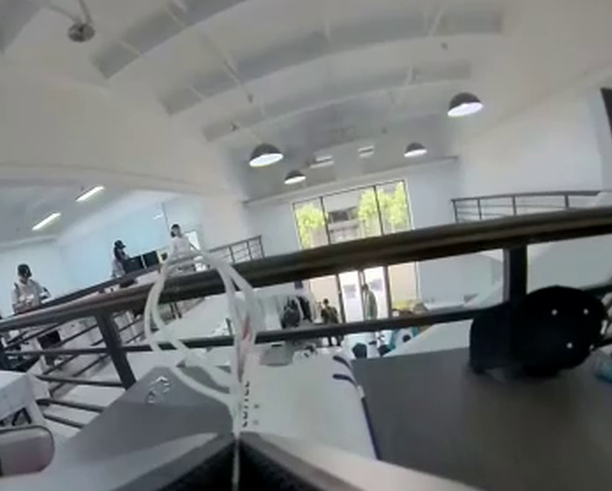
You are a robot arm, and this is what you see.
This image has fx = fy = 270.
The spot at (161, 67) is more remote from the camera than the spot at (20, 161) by 1.63m.
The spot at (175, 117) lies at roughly 4.28m from the camera.
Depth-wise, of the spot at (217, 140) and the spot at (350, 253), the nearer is the spot at (350, 253).
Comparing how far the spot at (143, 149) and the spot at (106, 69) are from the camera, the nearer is the spot at (106, 69).
